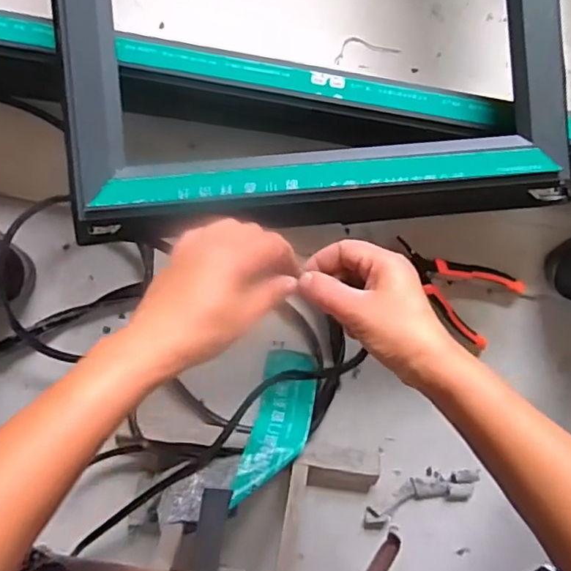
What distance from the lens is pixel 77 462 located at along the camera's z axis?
0.327 metres

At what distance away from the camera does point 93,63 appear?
46.0cm

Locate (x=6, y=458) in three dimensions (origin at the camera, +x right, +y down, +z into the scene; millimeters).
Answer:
(-138, 83, 312)

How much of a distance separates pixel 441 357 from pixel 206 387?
415mm

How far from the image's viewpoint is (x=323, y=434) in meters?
0.718

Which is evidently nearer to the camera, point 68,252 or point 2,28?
point 2,28

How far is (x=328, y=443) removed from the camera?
71.6cm

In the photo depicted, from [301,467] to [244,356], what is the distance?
145 mm

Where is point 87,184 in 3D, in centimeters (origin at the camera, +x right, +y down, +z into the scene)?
(-16.4, -8.9, 47.9)

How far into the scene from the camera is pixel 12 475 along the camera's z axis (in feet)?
1.003

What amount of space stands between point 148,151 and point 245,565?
0.522 meters

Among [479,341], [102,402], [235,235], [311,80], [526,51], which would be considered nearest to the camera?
[102,402]

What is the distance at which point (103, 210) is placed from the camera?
48.8 cm

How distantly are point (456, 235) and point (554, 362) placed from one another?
211 mm

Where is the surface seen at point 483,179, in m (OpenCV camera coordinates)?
(0.177, -0.095, 0.473)

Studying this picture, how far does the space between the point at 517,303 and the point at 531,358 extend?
79 millimetres

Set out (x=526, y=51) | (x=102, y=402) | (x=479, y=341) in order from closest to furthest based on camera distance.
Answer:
(x=102, y=402)
(x=526, y=51)
(x=479, y=341)

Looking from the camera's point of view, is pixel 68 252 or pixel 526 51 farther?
pixel 68 252

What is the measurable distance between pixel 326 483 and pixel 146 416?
233 millimetres

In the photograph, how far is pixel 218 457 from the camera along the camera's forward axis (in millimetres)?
686

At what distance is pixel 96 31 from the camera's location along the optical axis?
1.492ft

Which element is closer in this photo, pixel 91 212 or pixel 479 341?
pixel 91 212

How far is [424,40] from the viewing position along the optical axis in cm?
63.6
